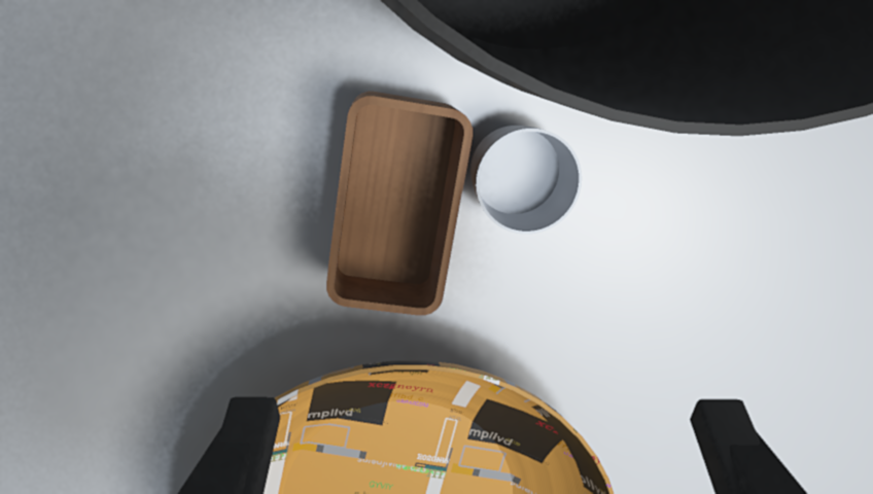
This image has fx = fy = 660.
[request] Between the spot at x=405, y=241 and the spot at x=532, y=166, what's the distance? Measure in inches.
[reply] 2.6
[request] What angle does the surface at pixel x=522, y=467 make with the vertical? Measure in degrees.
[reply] 57
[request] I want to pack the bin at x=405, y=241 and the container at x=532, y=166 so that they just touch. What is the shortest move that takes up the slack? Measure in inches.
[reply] 0.2
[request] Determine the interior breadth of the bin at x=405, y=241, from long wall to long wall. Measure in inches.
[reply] 1.7
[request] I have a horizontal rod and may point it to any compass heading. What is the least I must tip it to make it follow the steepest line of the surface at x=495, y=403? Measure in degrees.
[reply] 39
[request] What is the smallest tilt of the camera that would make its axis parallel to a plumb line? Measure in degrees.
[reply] 17
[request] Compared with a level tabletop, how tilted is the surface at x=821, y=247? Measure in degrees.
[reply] 0
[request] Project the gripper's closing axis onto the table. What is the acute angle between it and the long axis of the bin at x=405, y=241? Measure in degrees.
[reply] 81
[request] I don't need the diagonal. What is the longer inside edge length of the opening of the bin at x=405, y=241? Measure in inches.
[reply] 3.1
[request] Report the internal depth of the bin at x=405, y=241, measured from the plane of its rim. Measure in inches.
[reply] 1.2
